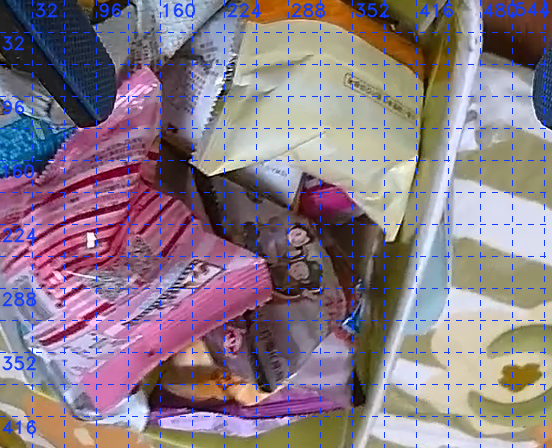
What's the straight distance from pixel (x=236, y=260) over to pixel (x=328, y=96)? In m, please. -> Measured point to point, pixel (x=236, y=260) and pixel (x=328, y=96) are 0.071 meters apart.
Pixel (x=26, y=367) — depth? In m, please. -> The depth of pixel (x=26, y=367) is 0.328 meters.
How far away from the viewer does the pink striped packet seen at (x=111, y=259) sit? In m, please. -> From where the picture was taken, the pink striped packet seen at (x=111, y=259) is about 0.179 meters away.
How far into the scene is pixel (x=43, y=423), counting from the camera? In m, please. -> Relative to the camera, pixel (x=43, y=423) sits at a depth of 0.911 meters.
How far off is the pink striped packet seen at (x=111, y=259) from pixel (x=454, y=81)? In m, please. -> The pink striped packet seen at (x=111, y=259) lies at a distance from pixel (x=454, y=81) of about 0.139 meters.
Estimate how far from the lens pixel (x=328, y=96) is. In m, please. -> Seen from the camera, pixel (x=328, y=96) lies at a depth of 0.181 meters.
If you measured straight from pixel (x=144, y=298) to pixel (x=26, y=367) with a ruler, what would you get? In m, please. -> Taking depth into account, pixel (x=144, y=298) and pixel (x=26, y=367) are 0.215 meters apart.
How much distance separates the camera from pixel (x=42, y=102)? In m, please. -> The estimated depth of pixel (x=42, y=102) from the camera is 0.193 meters.
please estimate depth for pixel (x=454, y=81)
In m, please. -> The camera sees pixel (x=454, y=81) at a depth of 0.160 meters.
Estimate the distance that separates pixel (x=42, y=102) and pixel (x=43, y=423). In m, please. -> Pixel (x=43, y=423) lies at a distance from pixel (x=42, y=102) of about 0.943 meters.
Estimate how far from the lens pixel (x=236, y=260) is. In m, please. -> In this image, the depth of pixel (x=236, y=260) is roughly 0.192 meters.
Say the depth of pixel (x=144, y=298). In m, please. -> The camera sees pixel (x=144, y=298) at a depth of 0.182 meters.
